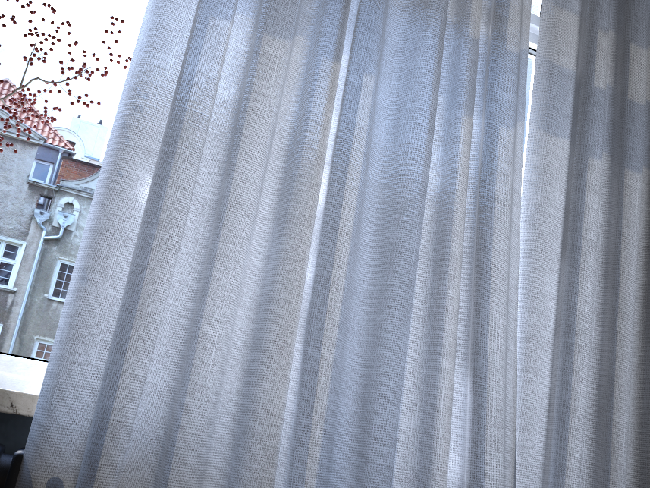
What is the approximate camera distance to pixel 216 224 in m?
1.23

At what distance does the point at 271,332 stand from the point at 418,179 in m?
0.44

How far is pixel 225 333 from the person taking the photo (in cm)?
119

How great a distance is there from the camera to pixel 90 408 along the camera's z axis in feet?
3.65

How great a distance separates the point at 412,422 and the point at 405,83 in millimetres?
709

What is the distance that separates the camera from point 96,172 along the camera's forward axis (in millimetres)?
1596

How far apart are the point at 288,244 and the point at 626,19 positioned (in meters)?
1.13

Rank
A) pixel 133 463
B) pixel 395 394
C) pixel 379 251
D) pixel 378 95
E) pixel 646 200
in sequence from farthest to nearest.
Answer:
pixel 646 200
pixel 378 95
pixel 379 251
pixel 395 394
pixel 133 463

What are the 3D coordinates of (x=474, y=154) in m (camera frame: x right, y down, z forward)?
(0.33, -0.20, 1.50)

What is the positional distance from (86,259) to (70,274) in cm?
39

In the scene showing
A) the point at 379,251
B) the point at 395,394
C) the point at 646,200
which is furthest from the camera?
the point at 646,200

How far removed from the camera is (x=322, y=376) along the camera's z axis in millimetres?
1207

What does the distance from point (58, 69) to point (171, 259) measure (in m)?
0.72

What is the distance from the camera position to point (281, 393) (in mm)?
1178

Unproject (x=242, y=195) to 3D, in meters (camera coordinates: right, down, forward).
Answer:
(-0.15, -0.09, 1.25)

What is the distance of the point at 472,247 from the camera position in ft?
4.67

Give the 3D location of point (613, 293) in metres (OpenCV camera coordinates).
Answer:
(0.66, 0.11, 1.52)

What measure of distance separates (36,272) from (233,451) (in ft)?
2.15

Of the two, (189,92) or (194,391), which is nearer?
(194,391)

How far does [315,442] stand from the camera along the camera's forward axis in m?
1.18

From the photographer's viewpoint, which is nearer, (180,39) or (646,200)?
(180,39)

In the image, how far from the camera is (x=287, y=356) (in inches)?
47.2

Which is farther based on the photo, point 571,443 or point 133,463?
point 571,443
